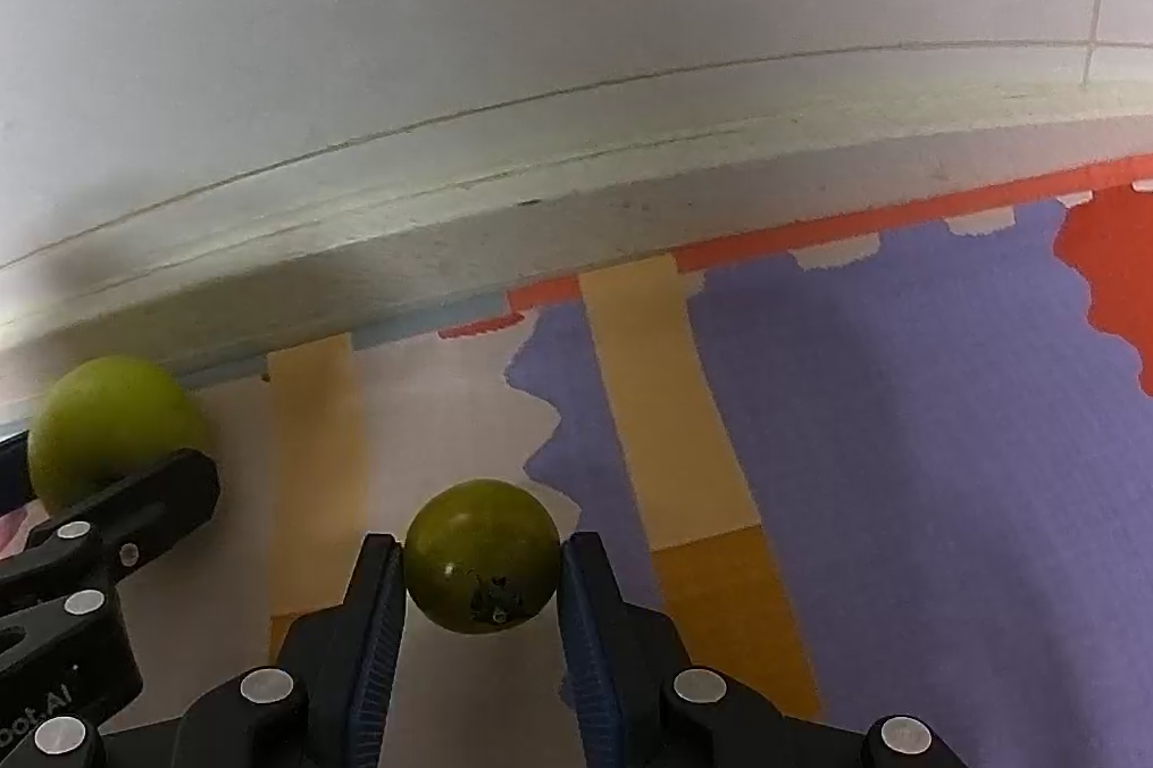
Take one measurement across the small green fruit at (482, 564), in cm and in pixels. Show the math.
True size: about 2.7 cm
Endpoints: (482, 478), (482, 635)
Size in the image = 635 - 478 = 157 px
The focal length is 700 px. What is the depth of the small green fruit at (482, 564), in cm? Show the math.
Depth = focal length * true size / size in the image = 700 * 2.7 / 157 = 12.0 cm
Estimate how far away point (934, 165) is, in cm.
16.3
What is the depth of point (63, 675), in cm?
8.2
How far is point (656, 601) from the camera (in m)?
0.135
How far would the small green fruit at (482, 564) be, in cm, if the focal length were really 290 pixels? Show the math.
Depth = focal length * true size / size in the image = 290 * 2.7 / 157 = 5.0 cm
